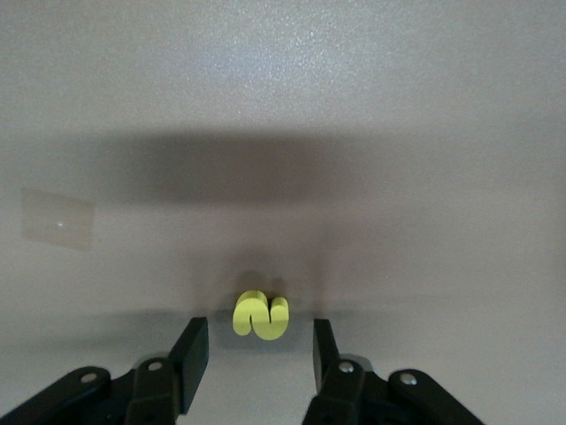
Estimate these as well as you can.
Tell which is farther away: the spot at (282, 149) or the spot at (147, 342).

I'd go with the spot at (147, 342).

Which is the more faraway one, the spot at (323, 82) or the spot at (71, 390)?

Probably the spot at (323, 82).

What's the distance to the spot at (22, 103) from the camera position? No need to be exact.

The spot at (22, 103) sits about 5 in away.

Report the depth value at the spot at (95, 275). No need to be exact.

It's about 6 in away.

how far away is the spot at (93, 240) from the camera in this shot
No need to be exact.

Somewhere near 6 in.

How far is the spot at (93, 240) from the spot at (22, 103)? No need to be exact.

Best guess: 2 in.

